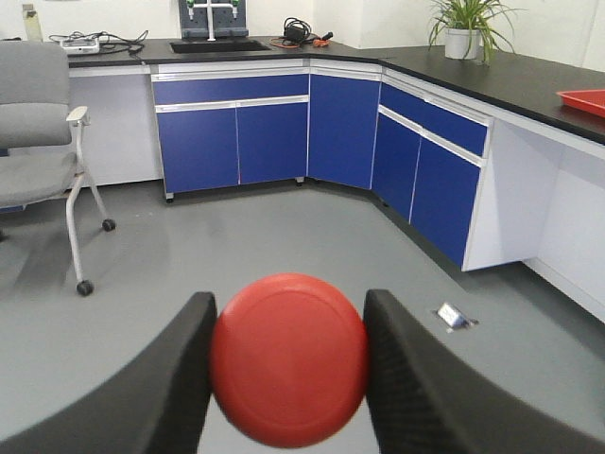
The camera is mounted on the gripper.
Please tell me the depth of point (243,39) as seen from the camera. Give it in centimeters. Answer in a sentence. The estimated depth of point (243,39) from the camera is 271.9 cm.
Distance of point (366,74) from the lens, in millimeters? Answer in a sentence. Seen from the camera, point (366,74) lies at a depth of 2224 mm.
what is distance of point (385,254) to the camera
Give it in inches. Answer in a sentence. From where the picture was taken, point (385,254) is about 79.7 in away.
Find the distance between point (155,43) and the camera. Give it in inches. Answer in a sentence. Point (155,43) lies at roughly 101.0 in from the camera.
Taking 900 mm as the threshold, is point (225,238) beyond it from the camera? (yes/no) Yes
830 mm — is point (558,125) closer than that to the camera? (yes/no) No
